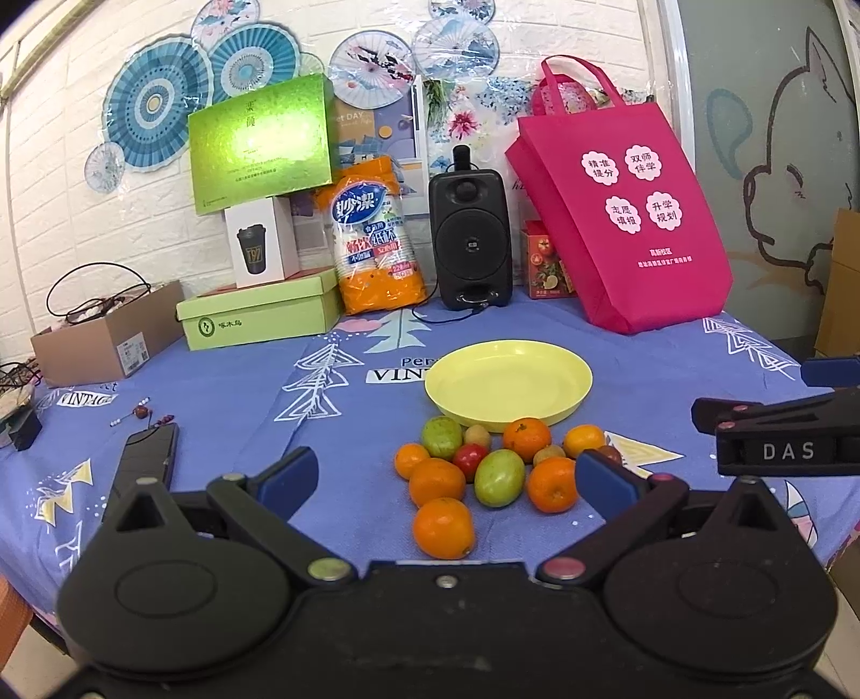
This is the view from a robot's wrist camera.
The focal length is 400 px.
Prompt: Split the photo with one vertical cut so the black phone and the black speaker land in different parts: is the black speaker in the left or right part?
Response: right

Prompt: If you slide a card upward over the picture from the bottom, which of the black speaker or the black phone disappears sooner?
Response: the black phone

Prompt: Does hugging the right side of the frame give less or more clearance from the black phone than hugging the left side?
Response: more

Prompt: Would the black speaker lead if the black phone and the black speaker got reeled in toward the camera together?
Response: no

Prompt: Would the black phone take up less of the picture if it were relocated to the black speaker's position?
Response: yes

